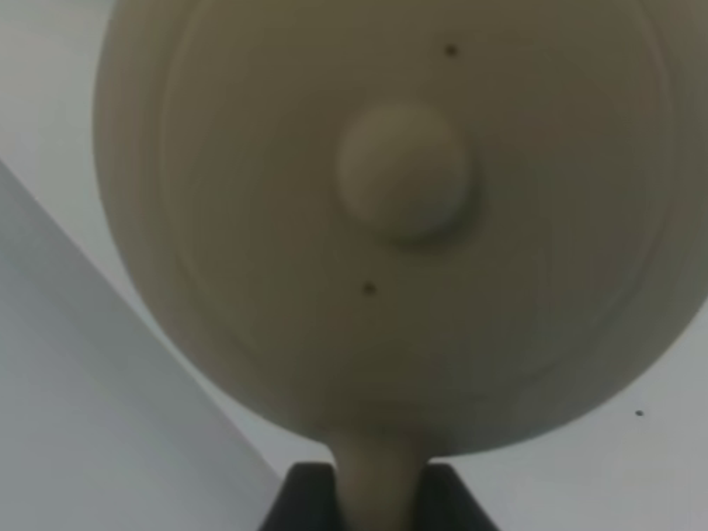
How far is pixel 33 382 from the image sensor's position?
13.38 inches

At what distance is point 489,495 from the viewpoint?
0.341 meters

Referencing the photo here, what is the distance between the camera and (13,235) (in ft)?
1.070

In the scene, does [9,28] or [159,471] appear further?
[159,471]

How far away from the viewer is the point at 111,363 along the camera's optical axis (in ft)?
1.162

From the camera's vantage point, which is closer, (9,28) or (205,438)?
(9,28)

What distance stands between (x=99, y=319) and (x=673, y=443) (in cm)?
22.1

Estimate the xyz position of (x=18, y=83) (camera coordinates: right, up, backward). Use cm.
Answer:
(-10.9, 5.9, -28.0)

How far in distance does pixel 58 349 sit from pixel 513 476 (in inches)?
7.33

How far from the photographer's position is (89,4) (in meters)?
0.245

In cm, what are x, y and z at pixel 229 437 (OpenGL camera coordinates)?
(-5.5, -7.7, -38.2)

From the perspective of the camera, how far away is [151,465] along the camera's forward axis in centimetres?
37.1

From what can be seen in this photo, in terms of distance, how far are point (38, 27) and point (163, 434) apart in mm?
183

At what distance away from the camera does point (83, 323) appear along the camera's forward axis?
345mm

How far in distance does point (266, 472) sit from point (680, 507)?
0.179 meters

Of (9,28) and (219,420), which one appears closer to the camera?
(9,28)

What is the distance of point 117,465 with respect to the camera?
14.28 inches
